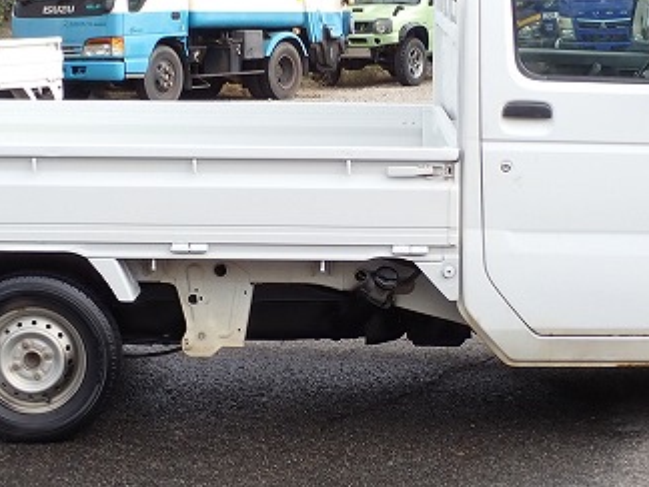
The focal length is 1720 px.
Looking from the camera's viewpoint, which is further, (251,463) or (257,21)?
(257,21)

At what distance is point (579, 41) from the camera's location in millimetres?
6455

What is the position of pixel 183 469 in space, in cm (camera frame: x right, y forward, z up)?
(-52, 640, -84)

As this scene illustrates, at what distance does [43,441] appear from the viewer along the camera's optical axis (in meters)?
6.63

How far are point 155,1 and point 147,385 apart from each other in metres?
14.2

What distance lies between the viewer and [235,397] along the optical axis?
24.4 ft

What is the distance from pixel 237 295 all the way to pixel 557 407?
1.57m

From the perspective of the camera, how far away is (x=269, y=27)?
2320cm

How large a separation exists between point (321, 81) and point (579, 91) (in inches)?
803

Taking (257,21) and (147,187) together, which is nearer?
(147,187)

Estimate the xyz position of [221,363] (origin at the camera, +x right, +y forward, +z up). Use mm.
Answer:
(-482, 8066, -561)

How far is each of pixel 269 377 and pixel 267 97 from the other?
1592 cm

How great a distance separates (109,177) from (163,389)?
5.08 ft

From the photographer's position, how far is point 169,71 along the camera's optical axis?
21510 mm

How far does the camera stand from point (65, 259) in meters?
6.58

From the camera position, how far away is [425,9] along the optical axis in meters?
26.4

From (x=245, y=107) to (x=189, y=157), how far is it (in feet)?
5.91

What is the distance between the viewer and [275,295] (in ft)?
22.1

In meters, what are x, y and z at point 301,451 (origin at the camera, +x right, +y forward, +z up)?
(-0.09, 6.64, -0.80)

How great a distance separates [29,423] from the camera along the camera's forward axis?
21.6ft

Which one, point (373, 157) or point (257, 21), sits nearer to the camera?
point (373, 157)
